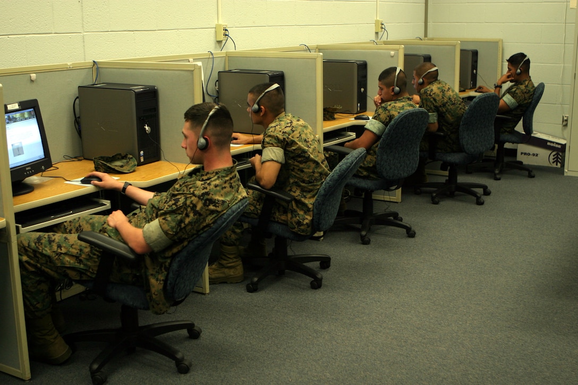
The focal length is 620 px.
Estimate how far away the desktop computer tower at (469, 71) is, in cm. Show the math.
Endpoints: (468, 49), (467, 89)
Actual size ≈ 37.1 cm
Size in pixels = √((468 − 467)² + (89 − 49)²) = 40 px
Distance = focal length × actual size ÷ size in pixels = 620 × 37.1 ÷ 40 = 575.0 cm
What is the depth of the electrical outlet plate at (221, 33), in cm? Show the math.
Endpoints: (220, 23), (220, 41)
Actual size ≈ 11.9 cm
Size in pixels = 41 − 23 = 18 px
Distance = focal length × actual size ÷ size in pixels = 620 × 11.9 ÷ 18 = 409.9 cm
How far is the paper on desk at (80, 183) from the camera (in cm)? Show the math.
Endpoints: (66, 180), (116, 179)
Actual size ≈ 20.9 cm
Size in pixels = √((116 − 66)² + (180 − 179)²) = 50 px
Distance = focal length × actual size ÷ size in pixels = 620 × 20.9 ÷ 50 = 259.2 cm
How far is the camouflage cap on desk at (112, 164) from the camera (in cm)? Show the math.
Endpoints: (93, 163), (137, 163)
Actual size ≈ 19.6 cm
Size in pixels = 137 − 93 = 44 px
Distance = focal length × actual size ÷ size in pixels = 620 × 19.6 ÷ 44 = 276.2 cm
